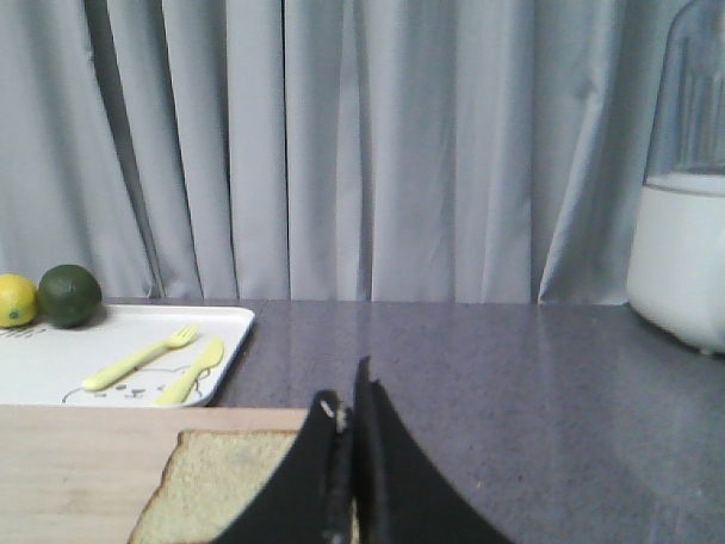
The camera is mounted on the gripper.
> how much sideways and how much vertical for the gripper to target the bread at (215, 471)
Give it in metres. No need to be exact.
Correction is 0.08 m to the left and 0.18 m down.
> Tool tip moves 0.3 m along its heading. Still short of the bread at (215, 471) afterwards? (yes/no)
no
